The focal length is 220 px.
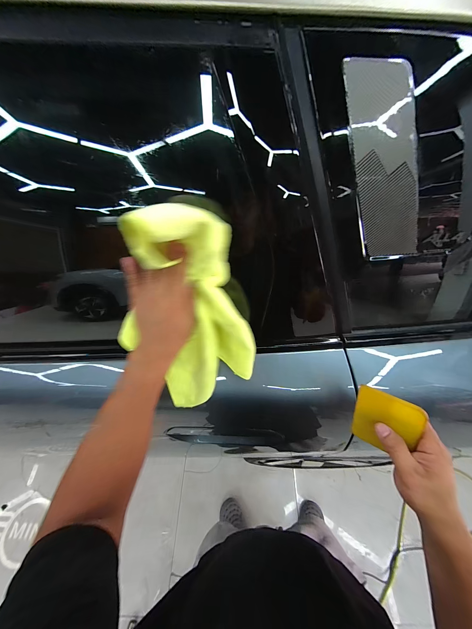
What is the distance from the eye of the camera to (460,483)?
1147 millimetres

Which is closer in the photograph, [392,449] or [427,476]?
[427,476]

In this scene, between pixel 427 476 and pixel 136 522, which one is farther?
pixel 136 522

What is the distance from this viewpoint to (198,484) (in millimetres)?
1189

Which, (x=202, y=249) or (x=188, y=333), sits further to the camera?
(x=188, y=333)

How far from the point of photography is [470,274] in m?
1.11

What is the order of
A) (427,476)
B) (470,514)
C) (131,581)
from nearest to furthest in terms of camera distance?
1. (427,476)
2. (131,581)
3. (470,514)

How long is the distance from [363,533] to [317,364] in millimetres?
867

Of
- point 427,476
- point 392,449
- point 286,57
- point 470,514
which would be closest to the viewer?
point 286,57

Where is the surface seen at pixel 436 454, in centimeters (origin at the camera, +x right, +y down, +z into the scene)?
(23.4, 16.4, 26.1)

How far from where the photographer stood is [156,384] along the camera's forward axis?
324 millimetres

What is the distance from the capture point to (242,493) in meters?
1.15

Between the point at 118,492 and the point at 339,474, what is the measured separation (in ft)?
4.04

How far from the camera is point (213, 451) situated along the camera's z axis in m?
1.26

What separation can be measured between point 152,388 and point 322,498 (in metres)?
1.31

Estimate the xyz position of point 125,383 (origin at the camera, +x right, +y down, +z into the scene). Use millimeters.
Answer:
(-157, 97, 316)

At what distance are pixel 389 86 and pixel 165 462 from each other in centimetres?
152.7

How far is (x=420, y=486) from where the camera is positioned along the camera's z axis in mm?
253

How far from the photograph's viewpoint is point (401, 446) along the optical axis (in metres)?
0.27

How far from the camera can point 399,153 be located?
0.25 meters

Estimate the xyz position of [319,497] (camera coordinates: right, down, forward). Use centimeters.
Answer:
(43.4, 95.0, 116.0)

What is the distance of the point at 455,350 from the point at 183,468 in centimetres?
188.8

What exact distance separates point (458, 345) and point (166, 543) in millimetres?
2082
